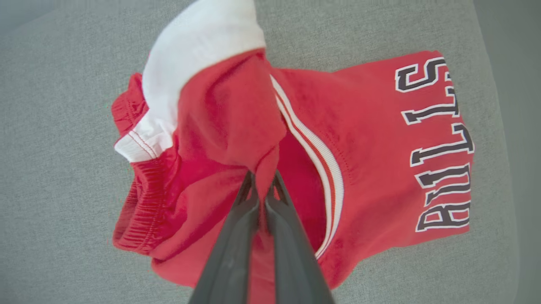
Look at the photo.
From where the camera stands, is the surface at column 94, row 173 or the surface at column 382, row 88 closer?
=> the surface at column 382, row 88
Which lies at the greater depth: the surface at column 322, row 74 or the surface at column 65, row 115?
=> the surface at column 65, row 115
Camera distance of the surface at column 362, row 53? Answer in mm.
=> 177 millimeters
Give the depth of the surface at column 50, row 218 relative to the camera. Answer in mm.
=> 196 millimeters
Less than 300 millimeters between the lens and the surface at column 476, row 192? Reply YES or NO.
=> YES
